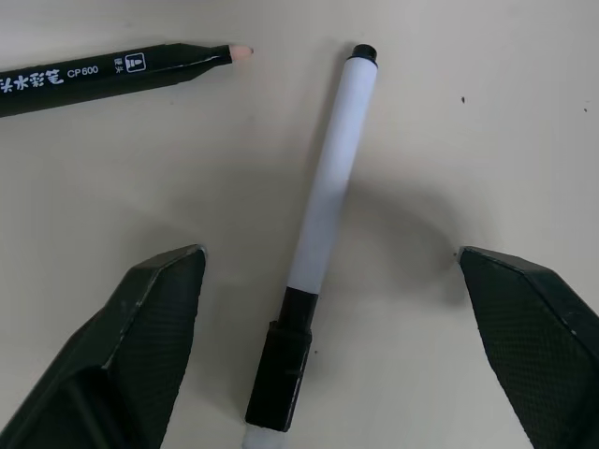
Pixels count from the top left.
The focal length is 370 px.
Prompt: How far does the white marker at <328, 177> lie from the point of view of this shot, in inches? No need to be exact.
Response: Approximately 4 inches.

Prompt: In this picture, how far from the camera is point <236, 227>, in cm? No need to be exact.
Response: That's 10 centimeters.

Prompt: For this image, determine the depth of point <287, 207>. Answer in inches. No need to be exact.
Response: It's 4 inches away.

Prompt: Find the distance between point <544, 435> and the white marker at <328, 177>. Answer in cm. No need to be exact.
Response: approx 7 centimeters

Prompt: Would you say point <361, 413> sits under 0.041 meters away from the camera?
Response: No

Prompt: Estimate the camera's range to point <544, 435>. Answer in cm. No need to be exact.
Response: Estimated at 7 centimeters.

